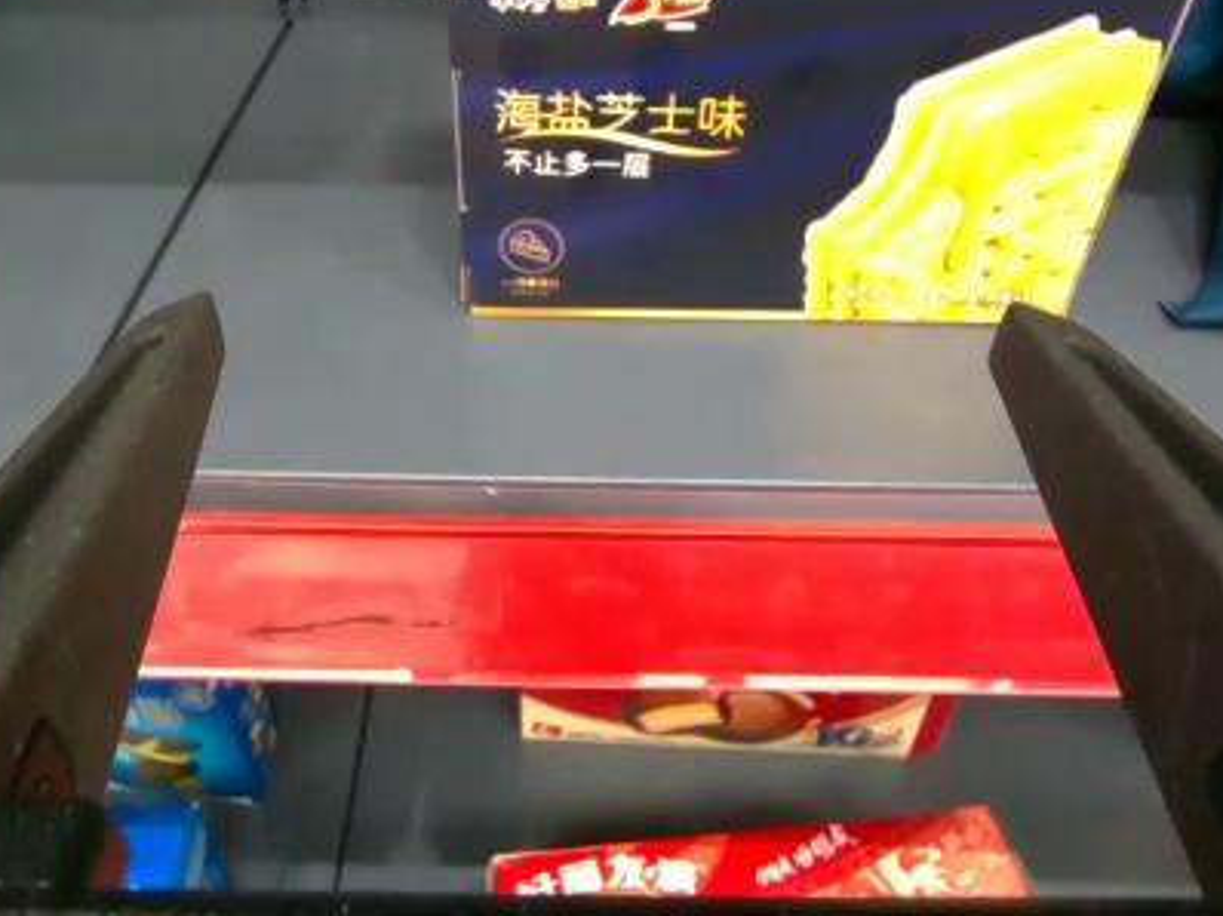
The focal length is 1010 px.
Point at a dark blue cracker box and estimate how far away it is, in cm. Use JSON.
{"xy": [803, 75], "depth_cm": 22.9}
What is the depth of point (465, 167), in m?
0.247
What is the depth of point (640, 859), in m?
0.450
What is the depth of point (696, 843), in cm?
45.4
